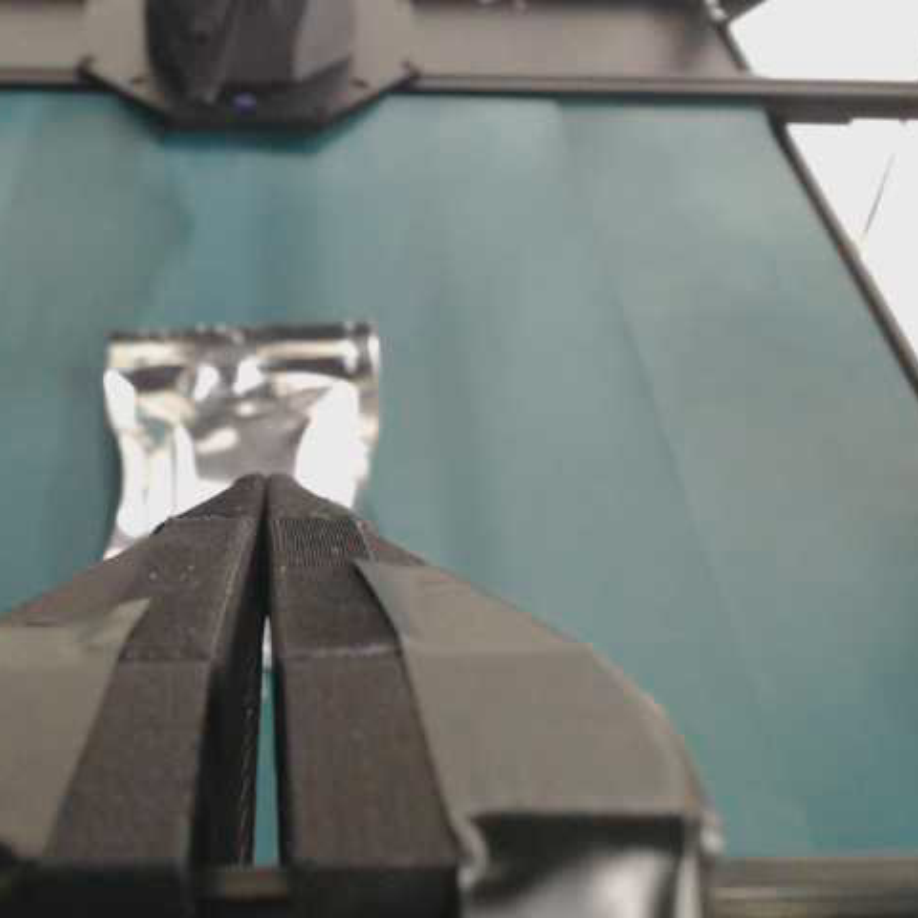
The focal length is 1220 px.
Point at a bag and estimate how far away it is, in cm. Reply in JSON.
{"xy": [241, 412], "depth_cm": 56.8}
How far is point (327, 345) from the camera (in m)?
0.602
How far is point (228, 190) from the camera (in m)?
0.713
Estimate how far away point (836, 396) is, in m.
0.598
